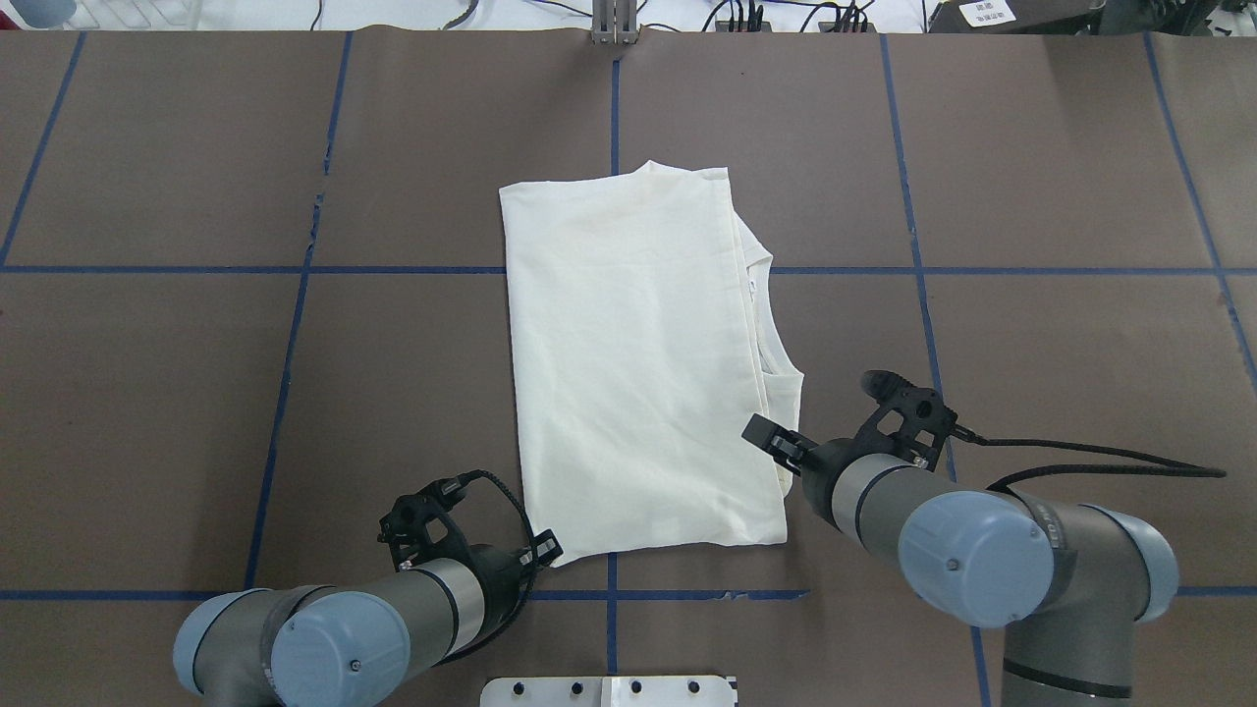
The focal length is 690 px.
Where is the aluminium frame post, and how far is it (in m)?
(614, 22), 0.991 m
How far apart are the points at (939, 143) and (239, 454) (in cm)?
100.4
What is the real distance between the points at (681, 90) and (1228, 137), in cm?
78.2
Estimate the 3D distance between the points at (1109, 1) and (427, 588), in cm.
137.4
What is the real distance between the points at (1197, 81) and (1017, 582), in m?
1.025
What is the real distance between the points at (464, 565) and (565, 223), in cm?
47.6
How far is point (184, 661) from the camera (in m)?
0.496
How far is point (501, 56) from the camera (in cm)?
102.5
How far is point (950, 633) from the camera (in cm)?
74.5
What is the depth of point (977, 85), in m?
1.019
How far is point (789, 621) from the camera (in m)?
0.750
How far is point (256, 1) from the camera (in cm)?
120.0
